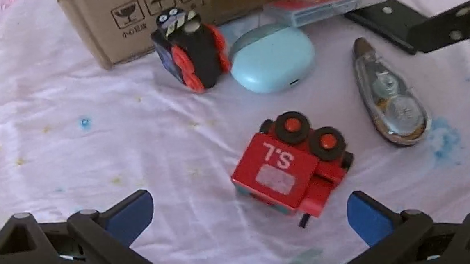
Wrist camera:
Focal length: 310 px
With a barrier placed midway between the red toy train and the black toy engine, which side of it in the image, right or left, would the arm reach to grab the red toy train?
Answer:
Right.
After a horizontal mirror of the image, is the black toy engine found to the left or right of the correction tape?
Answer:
Right.
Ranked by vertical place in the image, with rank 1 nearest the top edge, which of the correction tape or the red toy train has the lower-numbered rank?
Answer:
The correction tape.
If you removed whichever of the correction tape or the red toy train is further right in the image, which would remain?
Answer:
The red toy train.
